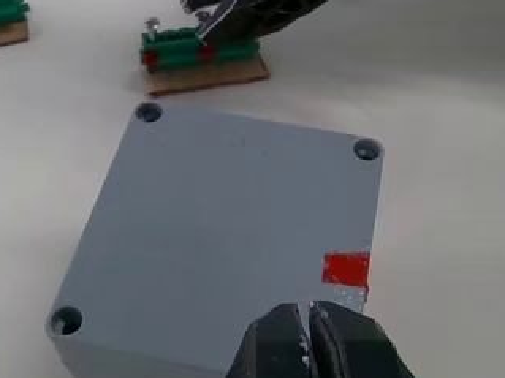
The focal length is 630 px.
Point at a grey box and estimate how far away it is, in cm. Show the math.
Position in the image: (222, 211)
Endpoints: (79, 248), (362, 298)
Span in pixels = √((362 − 79)² + (298 − 248)²) = 287 px
Physical span ≈ 6.7 cm
Distance = focal length × physical span ÷ span in pixels = 630 × 6.7 ÷ 287 = 14.7 cm
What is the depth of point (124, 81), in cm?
25.5
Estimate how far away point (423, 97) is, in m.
0.252
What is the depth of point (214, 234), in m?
0.151
